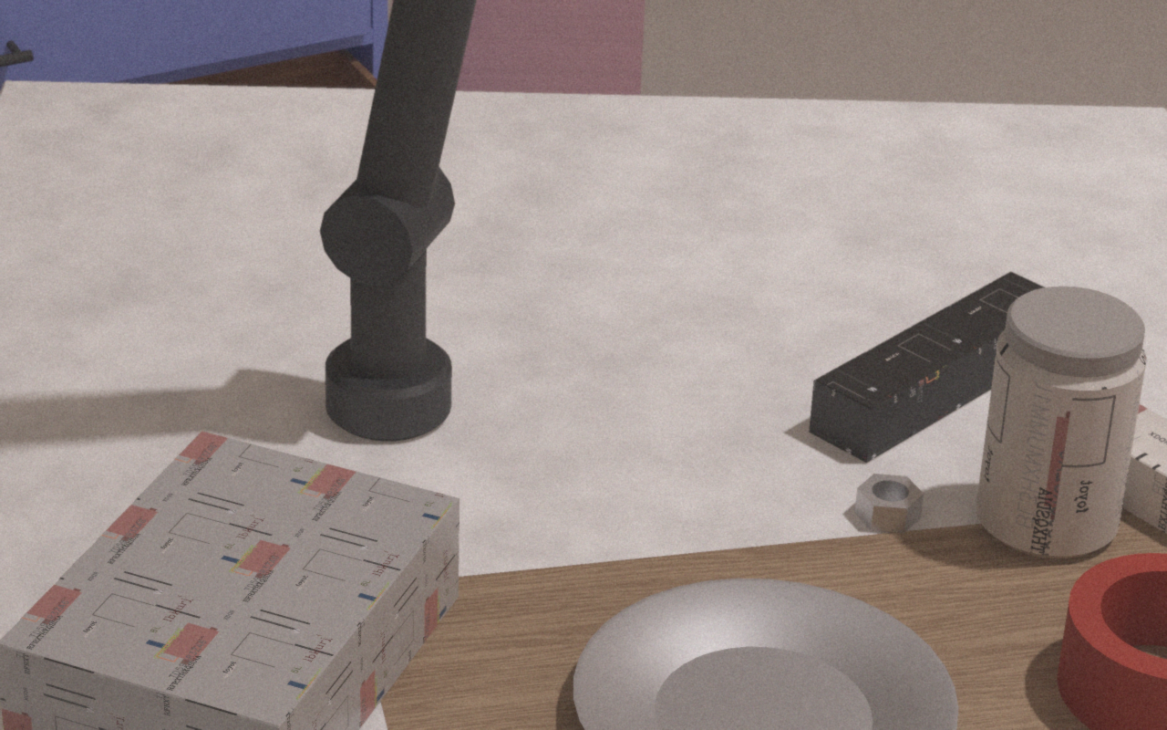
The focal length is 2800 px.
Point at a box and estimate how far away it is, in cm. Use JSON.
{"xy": [914, 373], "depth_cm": 162.5}
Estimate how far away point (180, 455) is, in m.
1.477
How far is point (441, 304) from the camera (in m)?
1.746
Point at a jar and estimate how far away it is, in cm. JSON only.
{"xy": [1061, 422], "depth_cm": 148.4}
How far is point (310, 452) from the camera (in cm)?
160.1
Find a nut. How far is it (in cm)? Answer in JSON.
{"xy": [889, 503], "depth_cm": 154.7}
